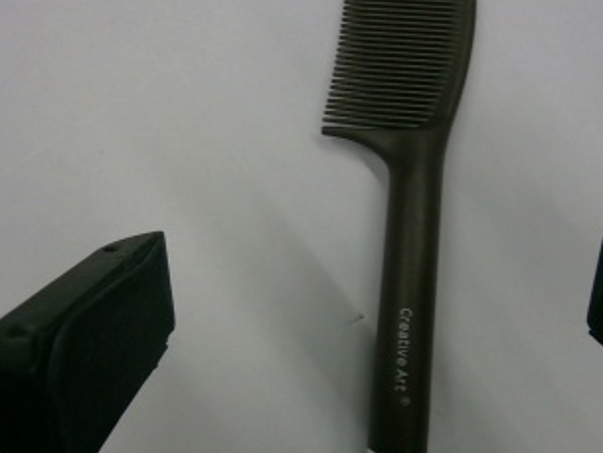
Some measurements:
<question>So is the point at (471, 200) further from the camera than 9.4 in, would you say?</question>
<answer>Nope.</answer>
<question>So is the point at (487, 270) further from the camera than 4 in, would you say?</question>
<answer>Yep.</answer>
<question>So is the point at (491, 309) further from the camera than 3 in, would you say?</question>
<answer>Yep.</answer>
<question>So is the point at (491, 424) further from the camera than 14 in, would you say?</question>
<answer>Nope.</answer>
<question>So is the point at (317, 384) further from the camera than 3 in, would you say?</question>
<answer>Yep.</answer>
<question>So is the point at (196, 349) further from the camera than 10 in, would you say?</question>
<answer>Nope.</answer>
